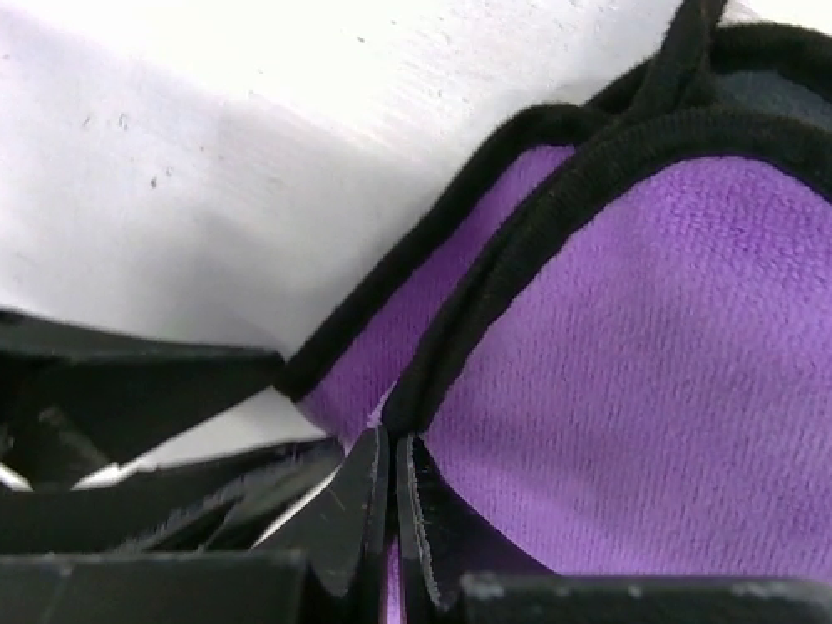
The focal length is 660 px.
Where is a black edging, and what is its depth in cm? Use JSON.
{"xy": [533, 127], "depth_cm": 14.6}
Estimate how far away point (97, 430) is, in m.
0.17
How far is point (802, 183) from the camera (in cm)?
11.7
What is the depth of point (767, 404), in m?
0.13
